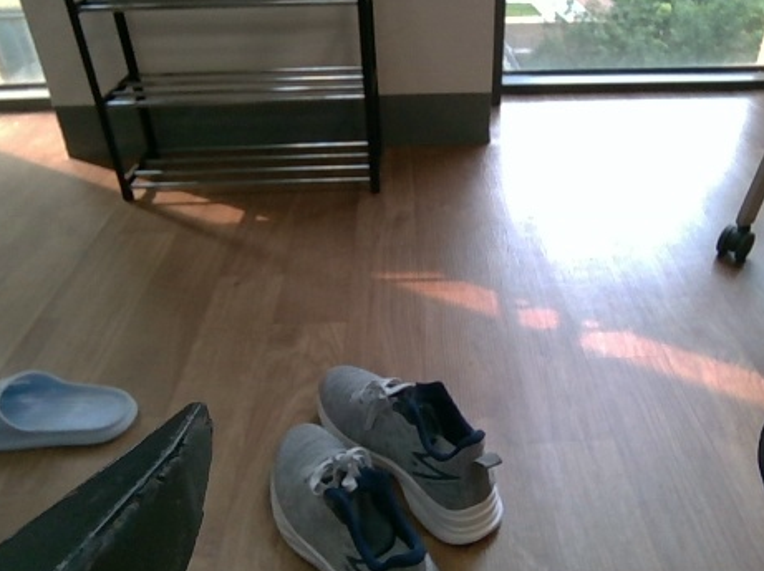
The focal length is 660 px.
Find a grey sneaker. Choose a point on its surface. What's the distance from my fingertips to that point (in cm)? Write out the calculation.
Where the fingertips would meet: at (484, 427), depth ≈ 10.0 cm
Grey sneaker: at (408, 424), depth ≈ 65.8 cm
Forward = object depth - fingertip depth = 65.8 - 10.0 = 55.8 cm
Right of the fingertips ≈ -3.2 cm
Down from the fingertips ≈ 12.2 cm
Distance = sqrt(forward^2 + right^2 + down^2) = sqrt(55.8^2 + (-3.2)^2 + 12.2^2) = 57.2 cm
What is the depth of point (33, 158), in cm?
144.9
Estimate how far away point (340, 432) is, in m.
0.723
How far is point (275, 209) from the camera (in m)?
1.245
